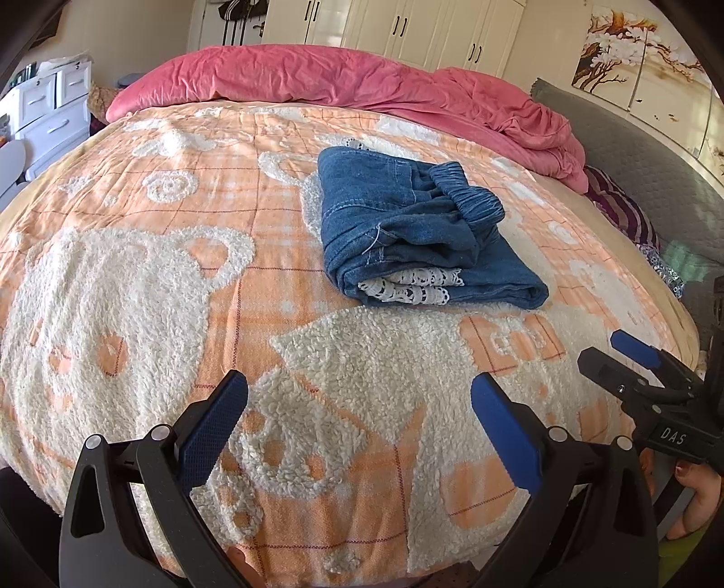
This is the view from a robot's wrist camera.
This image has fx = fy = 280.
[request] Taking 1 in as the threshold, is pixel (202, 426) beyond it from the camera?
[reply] Yes
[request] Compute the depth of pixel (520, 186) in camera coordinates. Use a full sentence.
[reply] The distance between the camera and pixel (520, 186) comes out to 18.8 in.
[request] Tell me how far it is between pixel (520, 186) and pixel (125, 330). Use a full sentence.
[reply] A string stretched from pixel (520, 186) to pixel (125, 330) would measure 25.4 in.
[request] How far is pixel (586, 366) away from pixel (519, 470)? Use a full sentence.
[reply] As the crow flies, pixel (586, 366) to pixel (519, 470) is 4.5 in.
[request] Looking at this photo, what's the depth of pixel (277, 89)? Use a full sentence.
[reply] The estimated depth of pixel (277, 89) from the camera is 22.6 in.
